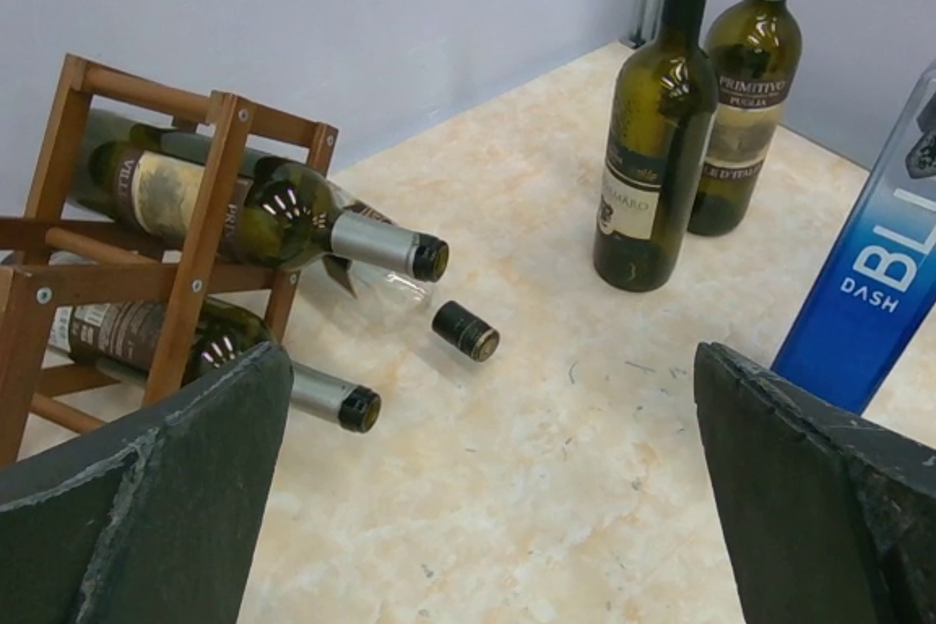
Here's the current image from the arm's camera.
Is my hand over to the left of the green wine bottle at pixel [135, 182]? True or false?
False.

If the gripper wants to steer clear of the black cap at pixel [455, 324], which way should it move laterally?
right

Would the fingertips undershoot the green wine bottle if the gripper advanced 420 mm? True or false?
False.

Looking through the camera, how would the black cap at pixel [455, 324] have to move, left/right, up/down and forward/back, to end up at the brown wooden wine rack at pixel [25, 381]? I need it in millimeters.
left 188, then down 10, then back 218

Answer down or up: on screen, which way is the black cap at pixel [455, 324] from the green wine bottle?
down

